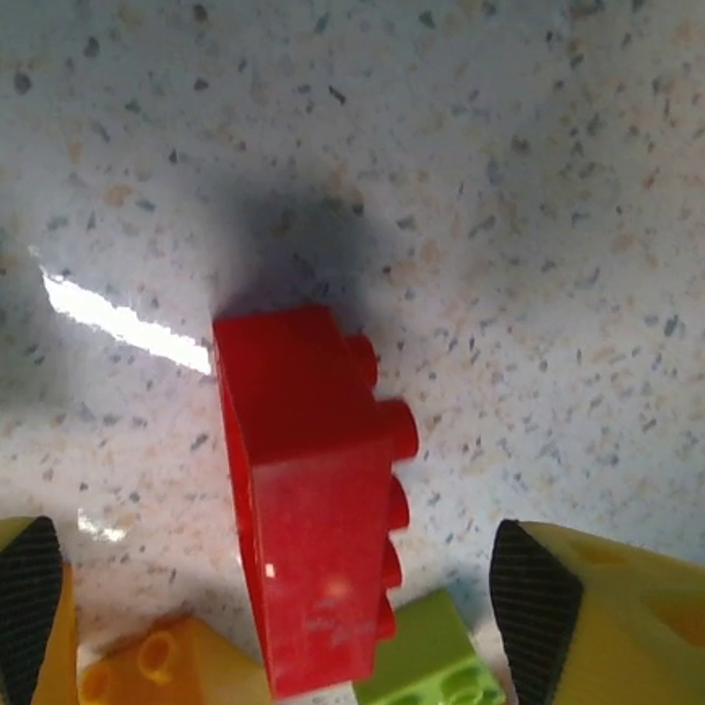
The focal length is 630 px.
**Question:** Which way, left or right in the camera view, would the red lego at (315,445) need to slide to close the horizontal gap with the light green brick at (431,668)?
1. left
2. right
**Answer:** 2. right

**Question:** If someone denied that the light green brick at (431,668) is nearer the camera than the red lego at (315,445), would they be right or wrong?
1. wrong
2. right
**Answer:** 2. right

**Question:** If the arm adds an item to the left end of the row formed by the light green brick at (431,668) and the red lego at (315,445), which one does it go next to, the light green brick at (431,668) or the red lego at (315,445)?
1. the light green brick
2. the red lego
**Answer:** 2. the red lego

